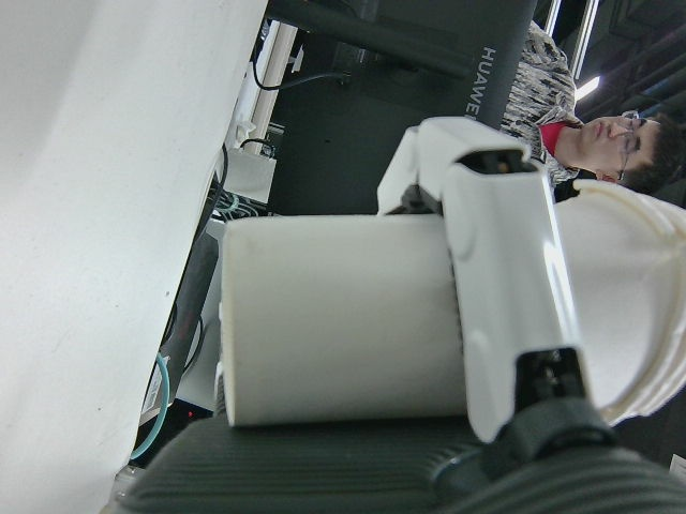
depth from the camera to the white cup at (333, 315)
10.0 cm
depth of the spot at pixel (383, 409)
10.2 cm
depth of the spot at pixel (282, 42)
102.1 cm
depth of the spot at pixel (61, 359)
30.1 cm
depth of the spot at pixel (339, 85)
74.4 cm
